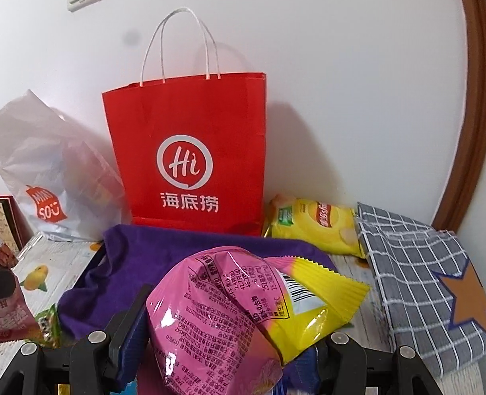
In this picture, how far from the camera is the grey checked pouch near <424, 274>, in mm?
Around 329 mm.
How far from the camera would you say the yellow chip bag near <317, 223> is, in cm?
40.8 cm or so.
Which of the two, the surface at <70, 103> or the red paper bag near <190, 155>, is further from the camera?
The more distant is the surface at <70, 103>.
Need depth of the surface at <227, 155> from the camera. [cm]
Roughly 32.5 cm.
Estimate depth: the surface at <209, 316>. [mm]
I'd estimate 73 mm.
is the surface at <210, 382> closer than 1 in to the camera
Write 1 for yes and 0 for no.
0
